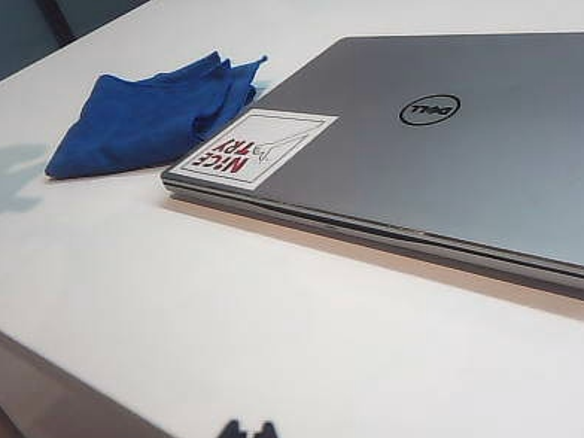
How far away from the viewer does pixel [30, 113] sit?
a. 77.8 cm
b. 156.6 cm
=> a.
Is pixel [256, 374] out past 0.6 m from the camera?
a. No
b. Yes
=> a.
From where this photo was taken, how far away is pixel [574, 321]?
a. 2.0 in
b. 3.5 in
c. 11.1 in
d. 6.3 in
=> c.
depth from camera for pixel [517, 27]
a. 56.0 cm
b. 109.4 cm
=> a.
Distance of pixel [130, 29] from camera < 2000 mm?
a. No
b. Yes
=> b.
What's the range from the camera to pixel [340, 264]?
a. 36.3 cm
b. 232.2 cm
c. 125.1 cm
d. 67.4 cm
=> a.
